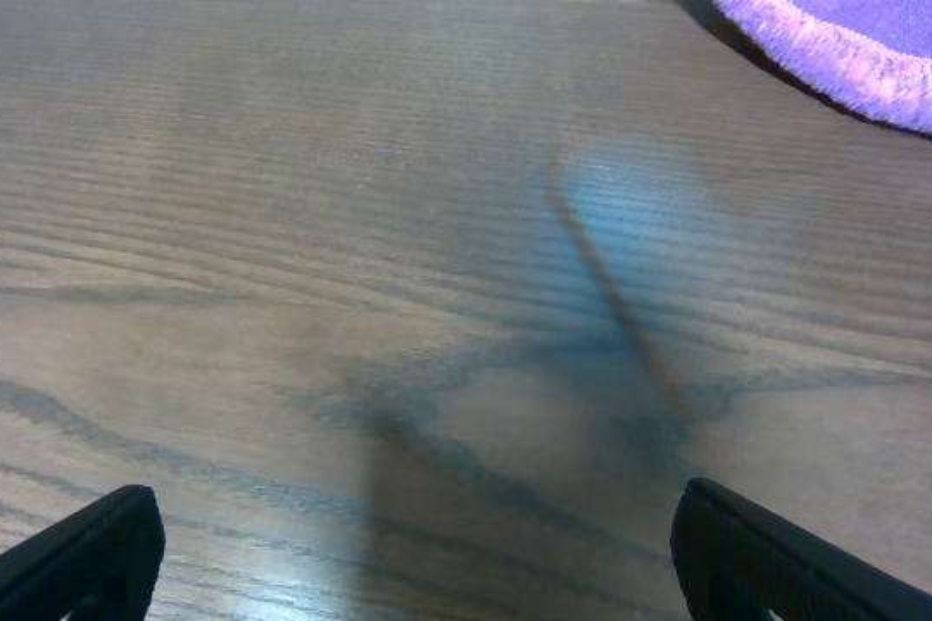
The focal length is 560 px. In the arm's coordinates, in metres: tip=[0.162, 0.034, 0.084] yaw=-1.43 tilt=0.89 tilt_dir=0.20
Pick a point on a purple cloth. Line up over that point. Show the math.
Purple cloth: at (869, 49)
Going straight down, the gripper lands at: (422, 537)
Gap right in the picture: about 0.195 m
Gap up in the picture: about 0.196 m
Picture right, in the arm's axes = (cos(yaw), sin(yaw)) = (cos(-1.43), sin(-1.43)) = (0.140, -0.990)
Picture up, in the arm's axes = (-sin(yaw), cos(yaw)) = (0.990, 0.140)
Move = gap right * picture right + gap up * picture up = 0.195 * (0.140, -0.990) + 0.196 * (0.990, 0.140) = (0.221, -0.166) m
New position = tip + move = (0.162, 0.034) + (0.221, -0.166) = (0.383, -0.132) m
Distance to move = sqrt(0.221^2 + (-0.166)^2) = 0.276 m
Lined up already (within 0.02 m)? 0.276 >= 0.02, so no
